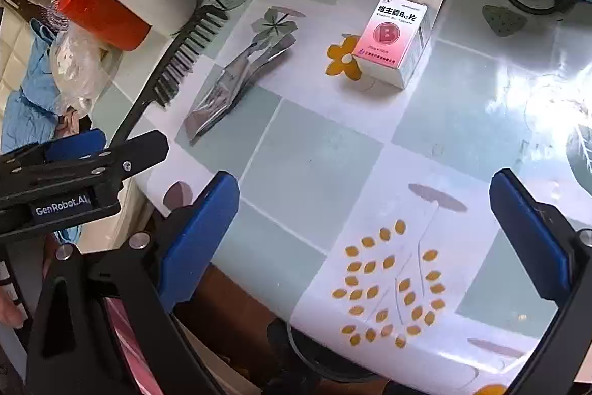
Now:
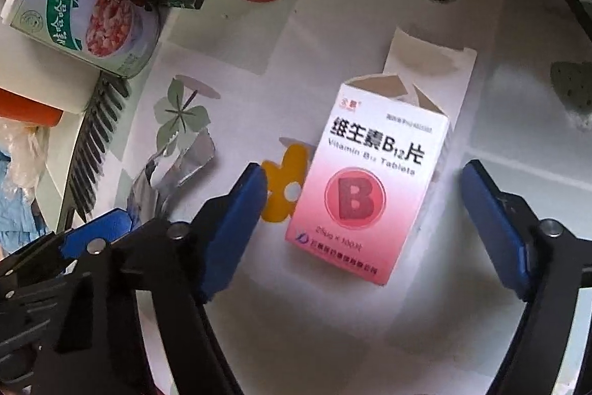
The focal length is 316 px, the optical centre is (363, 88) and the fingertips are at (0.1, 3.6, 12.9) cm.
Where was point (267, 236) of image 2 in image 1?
[329, 83]
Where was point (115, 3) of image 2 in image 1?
out of view
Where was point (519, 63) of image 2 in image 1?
[466, 5]
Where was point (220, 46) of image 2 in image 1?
out of view
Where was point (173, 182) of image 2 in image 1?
[263, 61]
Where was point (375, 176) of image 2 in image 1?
[395, 25]
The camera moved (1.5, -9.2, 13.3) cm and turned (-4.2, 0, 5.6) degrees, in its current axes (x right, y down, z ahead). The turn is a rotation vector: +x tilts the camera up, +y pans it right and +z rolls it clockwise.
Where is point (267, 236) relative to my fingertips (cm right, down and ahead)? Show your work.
Same point in image 1: (329, 83)
Lens distortion: too large to triangulate
Depth by eye ≈ 13.4 cm
Right of the camera ≈ -4.6 cm
Down from the camera ≈ 7.1 cm
From the fingertips = (right, down, depth) - fingertips = (-4.6, 7.1, 13.4) - (0.1, 3.6, 12.9) = (-4.7, 3.5, 0.5) cm
Between the fingers? no
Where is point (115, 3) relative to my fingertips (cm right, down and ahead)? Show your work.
Same point in image 1: out of view, so can't triangulate
Depth by eye ≈ 15.5 cm
Right of the camera ≈ -16.5 cm
Down from the camera ≈ -5.6 cm
From the fingertips = (right, down, depth) - fingertips = (-16.5, -5.6, 15.5) - (0.1, 3.6, 12.9) = (-16.6, -9.2, 2.6) cm
Between the fingers? no
